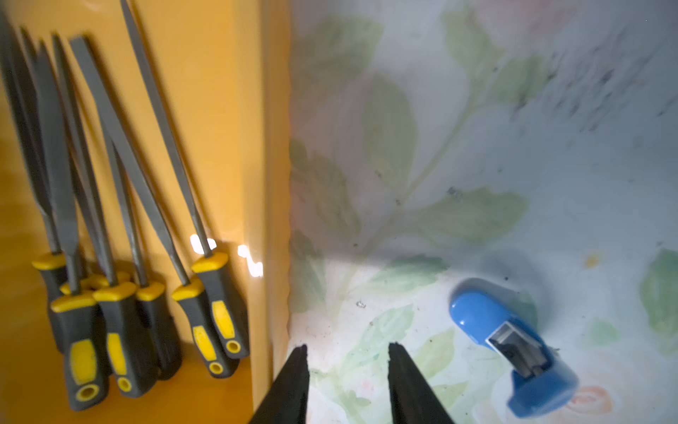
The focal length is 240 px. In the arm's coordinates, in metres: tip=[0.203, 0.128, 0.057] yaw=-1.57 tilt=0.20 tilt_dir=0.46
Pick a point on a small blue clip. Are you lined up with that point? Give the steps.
Small blue clip: pixel (545, 380)
Going straight down, the gripper lands at: (350, 288)
Error right in the picture ≈ 0.083 m
Error up in the picture ≈ -0.012 m
Picture right, in the arm's axes = (cos(yaw), sin(yaw)) = (cos(-1.57), sin(-1.57)) = (0.001, -1.000)
Picture up, in the arm's axes = (-sin(yaw), cos(yaw)) = (1.000, 0.001)
Move = error right × picture right + error up × picture up = 0.083 × (0.001, -1.000) + (-0.012) × (1.000, 0.001) = (-0.012, -0.083) m
Goal = tip + move = (0.203, 0.128) + (-0.012, -0.083) = (0.191, 0.045) m
Length of the move = √((-0.012)² + (-0.083)²) = 0.084 m
Lined up (within 0.02 m)? 0.084 ≥ 0.02, so no
